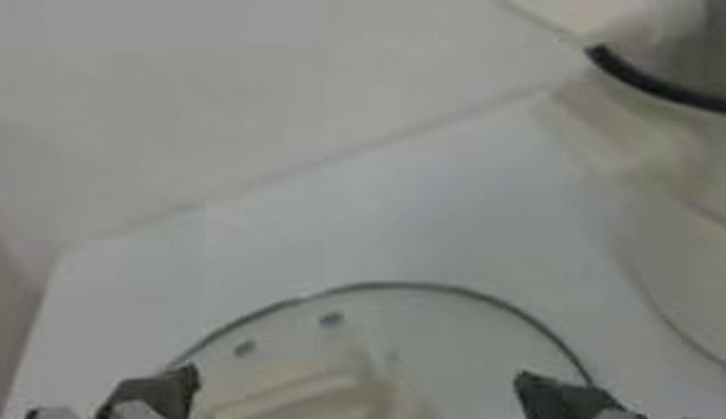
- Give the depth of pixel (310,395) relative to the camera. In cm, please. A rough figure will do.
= 39
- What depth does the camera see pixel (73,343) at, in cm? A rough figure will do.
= 57
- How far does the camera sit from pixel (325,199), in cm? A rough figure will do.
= 63
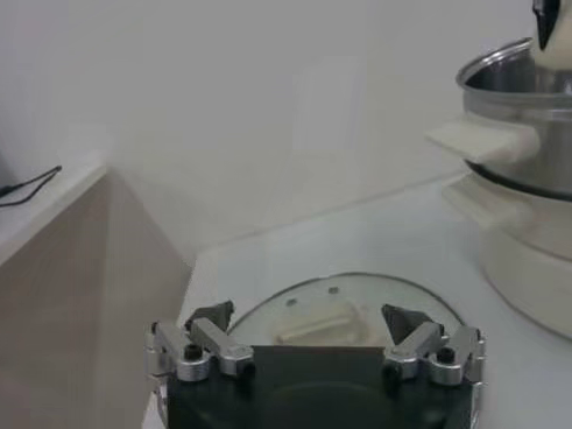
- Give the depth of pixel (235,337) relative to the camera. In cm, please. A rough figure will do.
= 47
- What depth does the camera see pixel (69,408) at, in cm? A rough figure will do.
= 88
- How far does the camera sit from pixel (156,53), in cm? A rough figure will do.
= 56
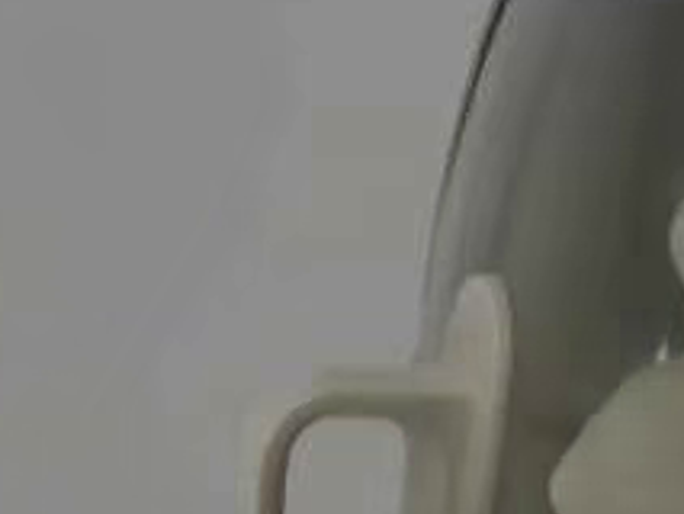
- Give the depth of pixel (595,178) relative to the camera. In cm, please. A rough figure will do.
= 28
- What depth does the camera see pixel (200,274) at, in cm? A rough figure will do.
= 49
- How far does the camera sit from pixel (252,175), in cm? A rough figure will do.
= 49
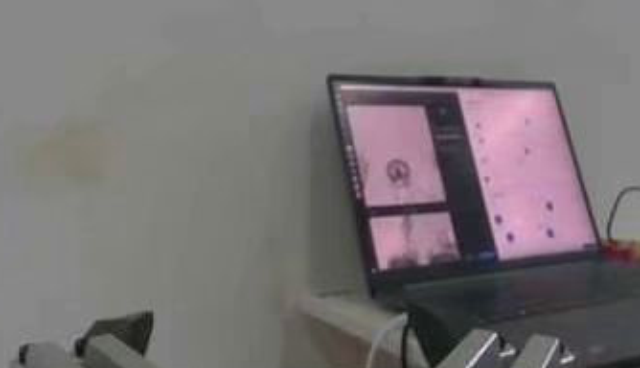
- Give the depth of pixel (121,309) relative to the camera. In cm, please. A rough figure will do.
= 65
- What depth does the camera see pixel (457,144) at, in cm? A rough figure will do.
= 81
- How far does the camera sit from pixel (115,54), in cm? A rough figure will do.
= 64
